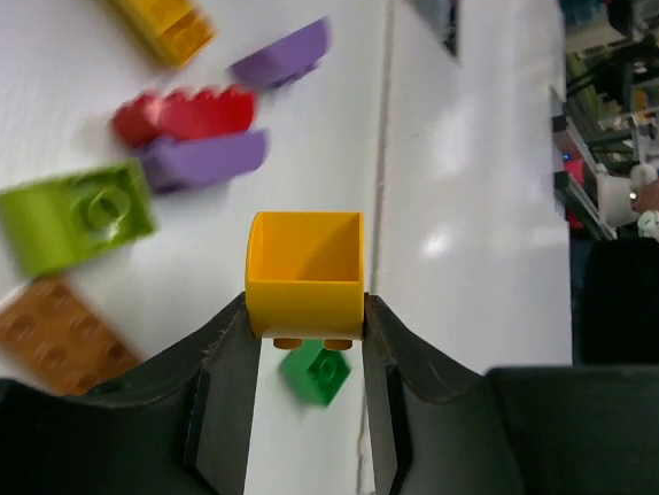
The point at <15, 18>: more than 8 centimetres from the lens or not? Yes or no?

Yes.

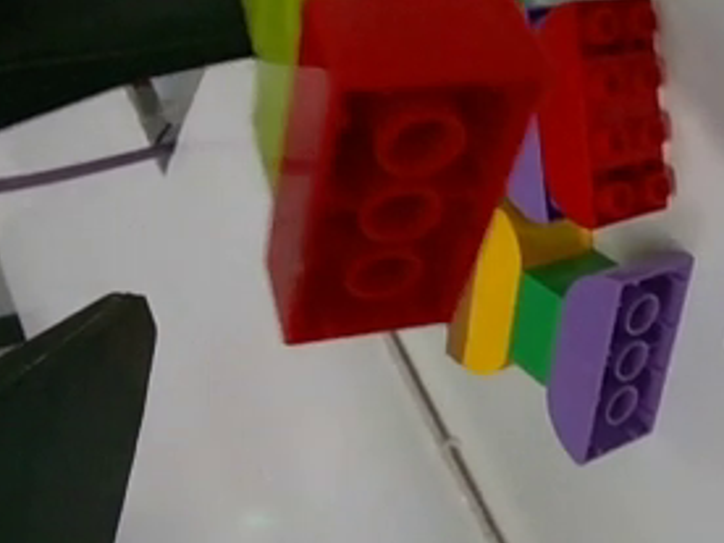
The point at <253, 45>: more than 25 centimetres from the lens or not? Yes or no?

No.

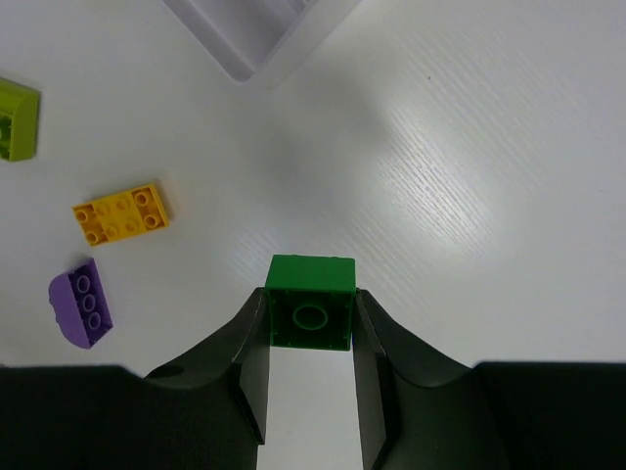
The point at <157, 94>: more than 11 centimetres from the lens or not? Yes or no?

Yes.

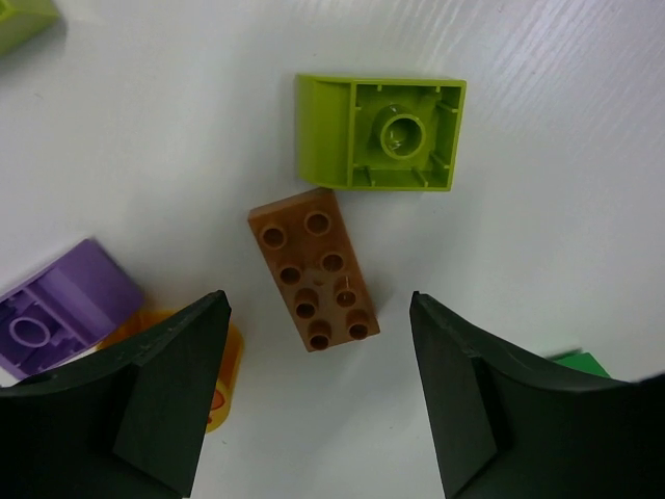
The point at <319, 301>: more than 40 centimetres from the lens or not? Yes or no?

No.

